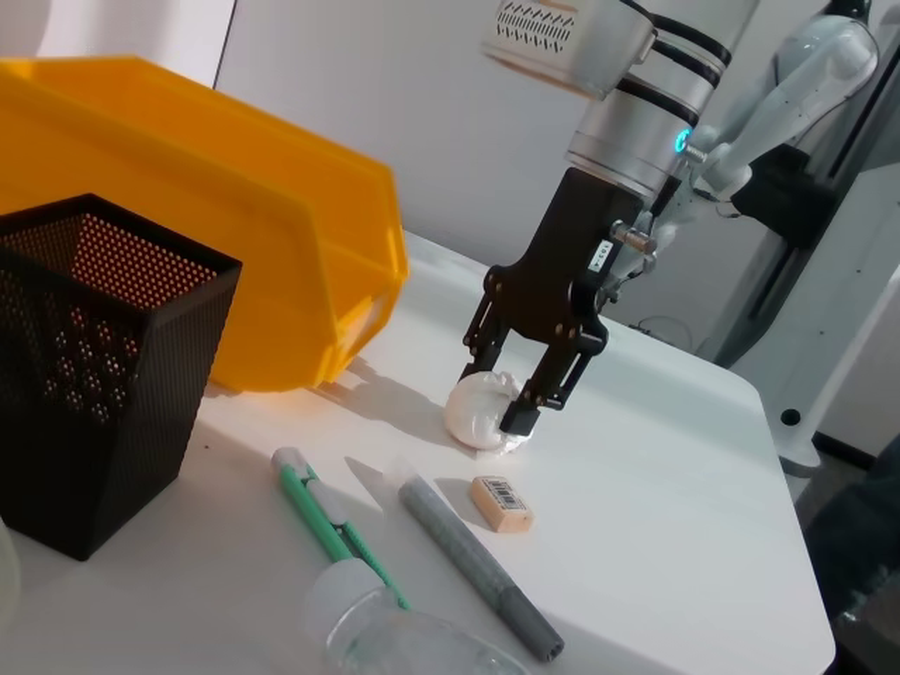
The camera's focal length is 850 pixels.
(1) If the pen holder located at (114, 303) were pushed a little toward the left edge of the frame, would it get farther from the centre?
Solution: yes
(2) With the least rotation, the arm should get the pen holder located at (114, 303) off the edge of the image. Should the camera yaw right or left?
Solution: right
